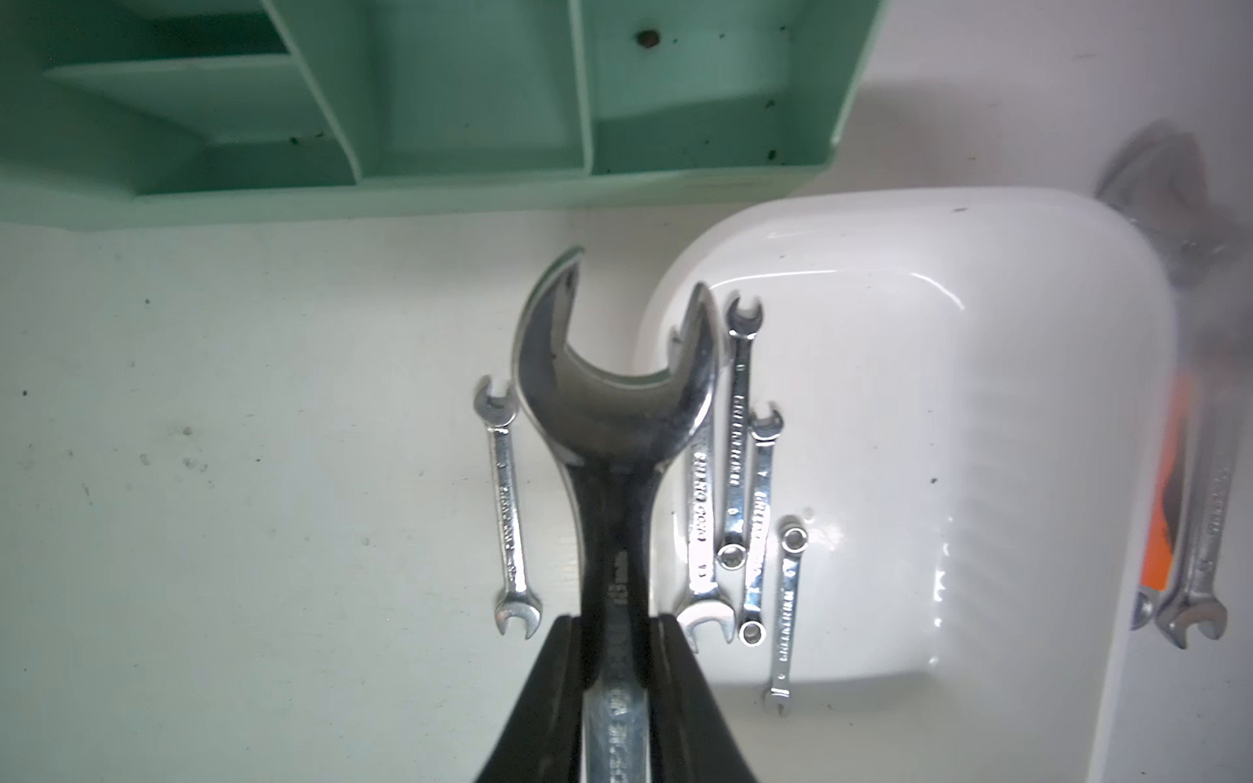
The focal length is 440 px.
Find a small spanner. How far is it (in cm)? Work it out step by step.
Position in the image: (507, 509)
Endpoints: (496, 394), (519, 618)
Span in the image = √((519 − 496)² + (618 − 394)²) = 225 px
Actual span ≈ 10.8 cm
Depth = focal length × actual span ÷ span in the image = 440 × 10.8 ÷ 225 = 21.1 cm
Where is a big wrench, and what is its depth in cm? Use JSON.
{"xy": [614, 406], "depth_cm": 8.2}
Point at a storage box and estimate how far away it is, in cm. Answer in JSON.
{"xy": [950, 224], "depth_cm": 13.5}
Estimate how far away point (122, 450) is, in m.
0.21
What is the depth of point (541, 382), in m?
0.08
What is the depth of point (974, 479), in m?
0.20
